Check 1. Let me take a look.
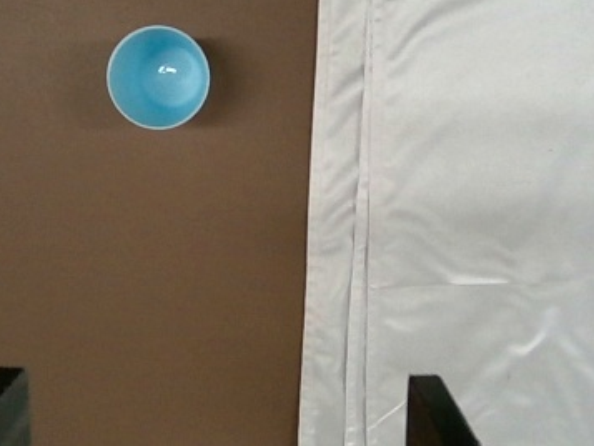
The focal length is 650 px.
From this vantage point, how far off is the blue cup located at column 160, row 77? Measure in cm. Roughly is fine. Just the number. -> 53
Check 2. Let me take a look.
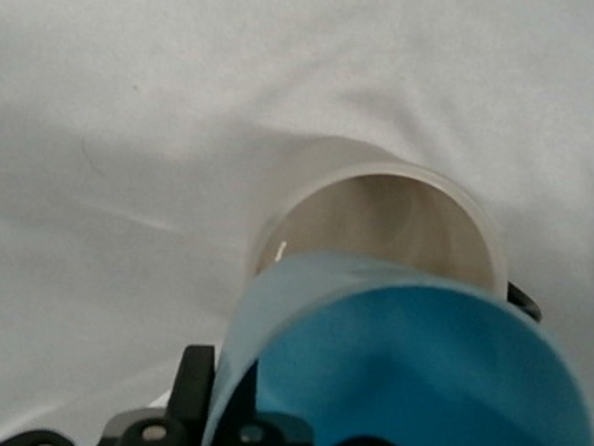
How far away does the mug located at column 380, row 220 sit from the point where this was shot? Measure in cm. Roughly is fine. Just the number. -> 31
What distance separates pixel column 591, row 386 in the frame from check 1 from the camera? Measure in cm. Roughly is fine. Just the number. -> 64
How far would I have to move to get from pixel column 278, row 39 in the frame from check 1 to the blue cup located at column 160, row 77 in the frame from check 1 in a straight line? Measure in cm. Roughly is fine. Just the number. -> 11
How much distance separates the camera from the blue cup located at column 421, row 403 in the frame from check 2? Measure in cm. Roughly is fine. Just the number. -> 20
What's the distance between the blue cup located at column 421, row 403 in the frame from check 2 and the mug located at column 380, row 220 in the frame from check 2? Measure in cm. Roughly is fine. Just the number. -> 12
